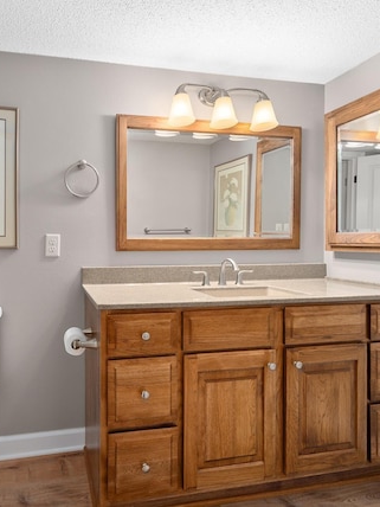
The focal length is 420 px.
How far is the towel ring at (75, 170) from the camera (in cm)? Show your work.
Edges: (82, 159), (82, 199)
True size ≈ 21.0 cm
Size in pixels = 199 - 159 = 40 px
Distance from the camera = focal length × true size / size in pixels = 420 × 21.0 / 40 = 220.5 cm
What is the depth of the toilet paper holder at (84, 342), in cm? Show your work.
Edges: (71, 343), (98, 343)
True size ≈ 12.1 cm
Size in pixels = 98 - 71 = 27 px
Distance from the camera = focal length × true size / size in pixels = 420 × 12.1 / 27 = 188.2 cm
